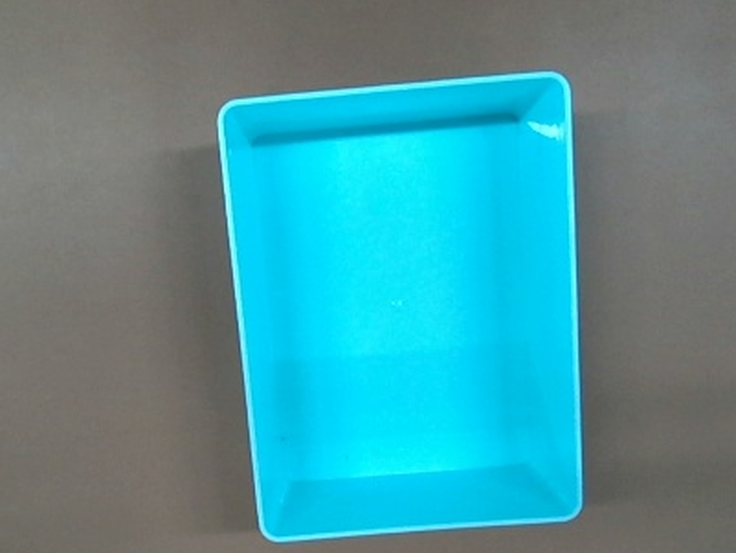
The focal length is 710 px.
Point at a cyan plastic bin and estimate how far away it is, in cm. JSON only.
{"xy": [401, 214], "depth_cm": 60.3}
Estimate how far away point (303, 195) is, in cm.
60.3
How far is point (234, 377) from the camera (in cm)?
62.7
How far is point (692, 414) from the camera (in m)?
0.625
